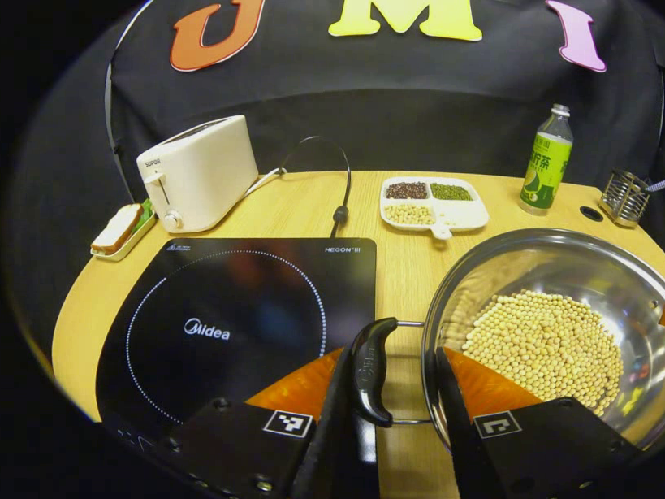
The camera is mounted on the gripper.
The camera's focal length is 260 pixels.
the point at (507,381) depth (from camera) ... 0.08m
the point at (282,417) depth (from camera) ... 0.08m
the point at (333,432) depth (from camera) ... 0.08m
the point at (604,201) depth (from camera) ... 0.26m
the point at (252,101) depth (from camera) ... 0.49m
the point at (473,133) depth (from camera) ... 0.48m
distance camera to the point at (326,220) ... 0.34m
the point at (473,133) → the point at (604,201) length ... 0.34m
